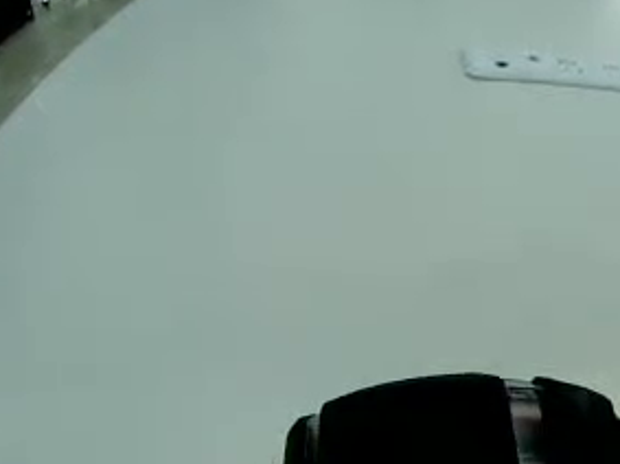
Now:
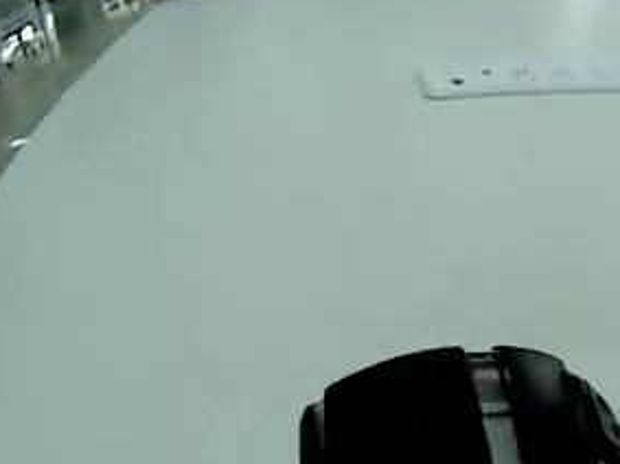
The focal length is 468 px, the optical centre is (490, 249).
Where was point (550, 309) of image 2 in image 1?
[575, 316]
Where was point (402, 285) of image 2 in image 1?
[419, 271]
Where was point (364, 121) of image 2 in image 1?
[398, 94]
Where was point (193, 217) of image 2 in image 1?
[206, 173]
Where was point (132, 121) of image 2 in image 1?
[158, 68]
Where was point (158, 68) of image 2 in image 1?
[192, 19]
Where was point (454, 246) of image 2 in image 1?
[479, 236]
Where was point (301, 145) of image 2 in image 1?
[329, 111]
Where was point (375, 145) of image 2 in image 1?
[407, 120]
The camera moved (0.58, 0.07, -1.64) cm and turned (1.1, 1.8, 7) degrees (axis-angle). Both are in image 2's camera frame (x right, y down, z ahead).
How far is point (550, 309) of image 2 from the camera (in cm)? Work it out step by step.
Same point in image 1: (575, 316)
Lens distortion: small
Without the rotation = (575, 316) rotated by (-1.1, -1.8, -7) degrees = (568, 315)
Disparity in x = 568 − 550 = 18 px
Pixels from centre = 568 − 490 = 78 px
Depth = (focal length × move right − pixels from centre × move ahead) ÷ disparity = (468 × 0.58 − 78 × (-1.64)) ÷ 18 = (271.44 − (-127.92)) ÷ 18 = 399.36 ÷ 18 = 22.2 cm
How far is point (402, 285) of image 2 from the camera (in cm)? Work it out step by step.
Same point in image 1: (419, 271)
Lens distortion: small
Without the rotation = (419, 271) rotated by (-1.1, -1.8, -7) degrees = (408, 290)
Disparity in x = 408 − 402 = 6 px, too small to triangulate
Depth ≈ 22.5 cm
